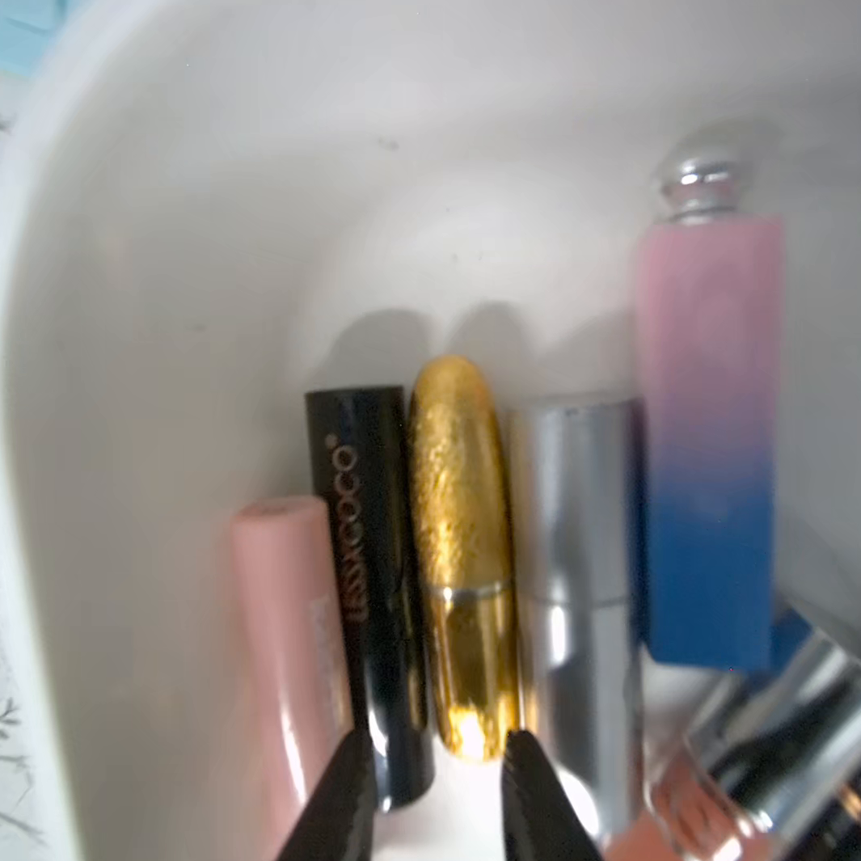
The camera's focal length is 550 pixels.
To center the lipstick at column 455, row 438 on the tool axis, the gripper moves 0.0 in to the right and 1.8 in up.
